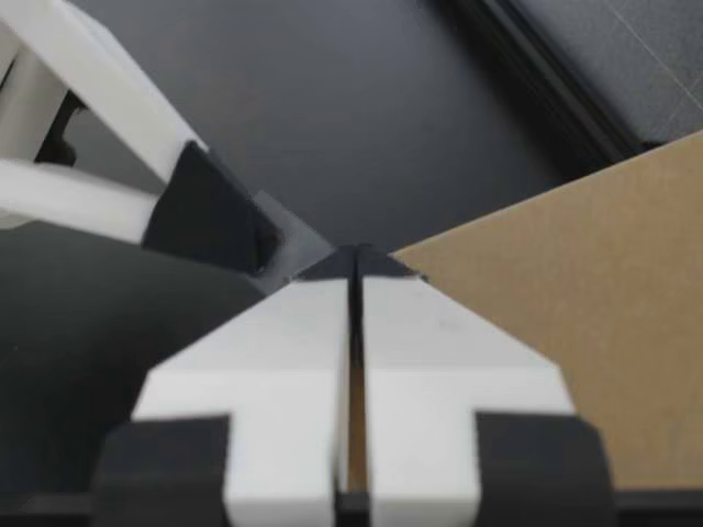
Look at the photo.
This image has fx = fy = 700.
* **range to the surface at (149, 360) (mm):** 282
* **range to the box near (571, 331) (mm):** 156
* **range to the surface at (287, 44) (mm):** 358
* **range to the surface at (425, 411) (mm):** 63
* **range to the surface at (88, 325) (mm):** 286
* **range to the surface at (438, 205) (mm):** 325
